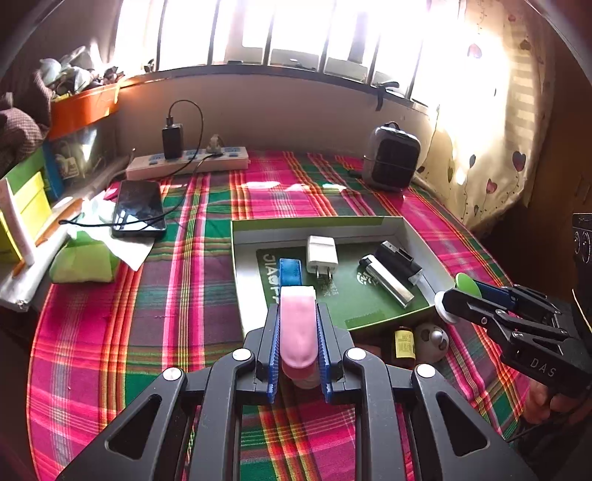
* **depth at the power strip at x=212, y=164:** 15.8 in
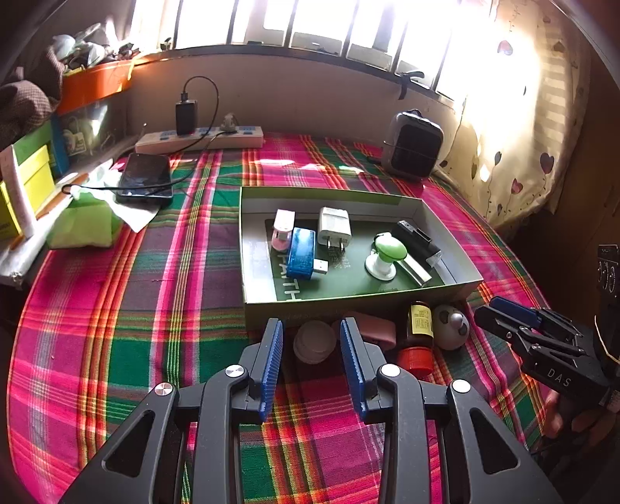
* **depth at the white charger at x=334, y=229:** 9.3 in
